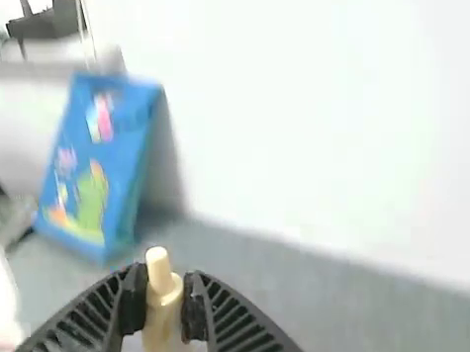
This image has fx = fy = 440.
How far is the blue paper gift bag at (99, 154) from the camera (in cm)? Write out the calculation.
True size ≈ 28.1 cm
Edge pixels: (80, 251), (115, 76)
Size in the image = √((115 - 80)² + (251 - 76)²) = 178 px
Depth = focal length · true size / size in the image = 440 · 28.1 / 178 = 69.5 cm
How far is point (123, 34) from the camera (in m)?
0.657
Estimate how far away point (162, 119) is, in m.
0.688
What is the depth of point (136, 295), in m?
0.114
